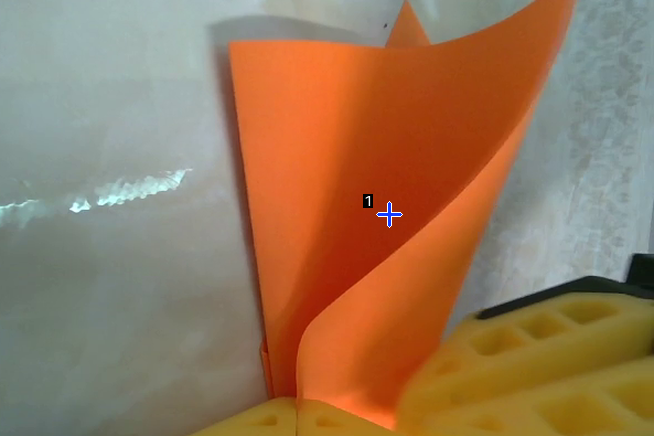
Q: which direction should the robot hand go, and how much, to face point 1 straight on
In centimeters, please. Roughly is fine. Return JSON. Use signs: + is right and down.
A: {"right_cm": 2, "down_cm": -4}
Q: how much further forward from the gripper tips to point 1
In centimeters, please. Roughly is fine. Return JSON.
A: {"answer_cm": 2}
